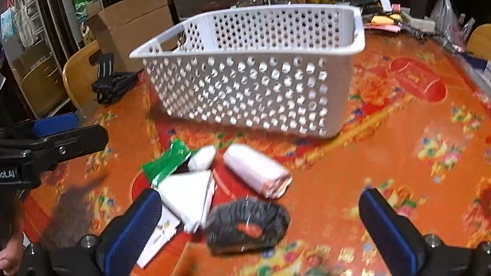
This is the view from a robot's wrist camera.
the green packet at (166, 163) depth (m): 0.25
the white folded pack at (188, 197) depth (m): 0.21
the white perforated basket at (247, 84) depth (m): 0.24
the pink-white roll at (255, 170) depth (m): 0.23
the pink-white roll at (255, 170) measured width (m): 0.04
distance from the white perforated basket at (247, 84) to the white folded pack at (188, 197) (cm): 13
